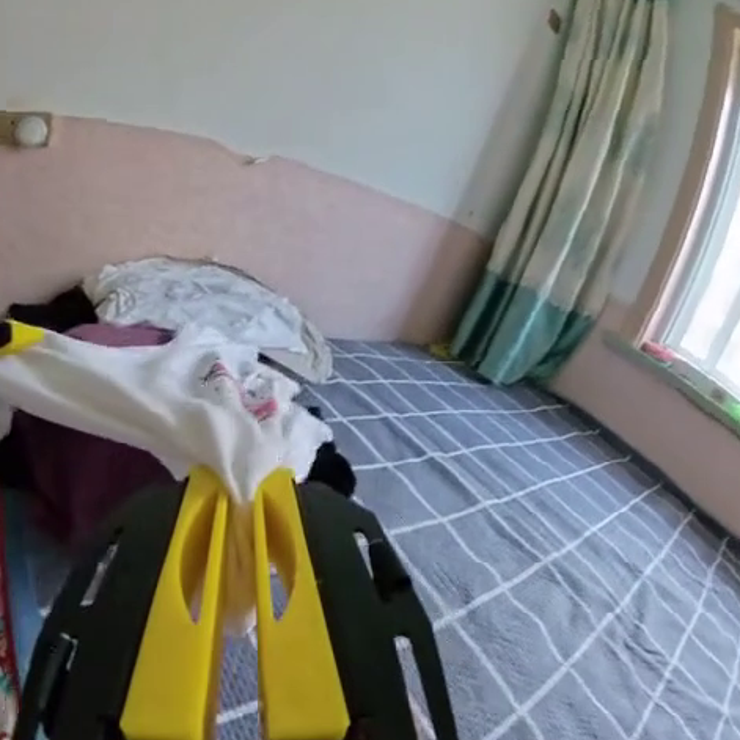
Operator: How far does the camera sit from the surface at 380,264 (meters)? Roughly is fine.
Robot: approximately 1.79 m
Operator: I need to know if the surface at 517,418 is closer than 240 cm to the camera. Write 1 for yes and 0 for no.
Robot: 1
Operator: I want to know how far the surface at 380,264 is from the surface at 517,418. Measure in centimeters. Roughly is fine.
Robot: approximately 79 cm
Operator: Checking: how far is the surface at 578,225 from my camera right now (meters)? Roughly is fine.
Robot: approximately 1.80 m
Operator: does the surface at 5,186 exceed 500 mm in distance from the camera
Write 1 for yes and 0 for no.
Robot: 1
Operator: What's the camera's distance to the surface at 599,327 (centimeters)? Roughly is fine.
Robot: approximately 195 cm
